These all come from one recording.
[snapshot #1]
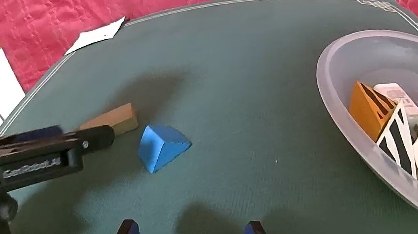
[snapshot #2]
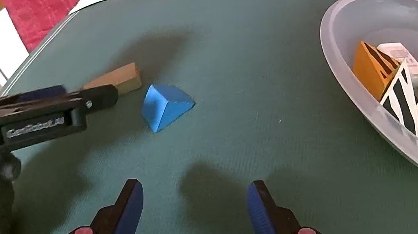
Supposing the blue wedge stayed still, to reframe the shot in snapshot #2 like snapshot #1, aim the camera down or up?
up
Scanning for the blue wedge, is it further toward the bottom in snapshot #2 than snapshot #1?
no
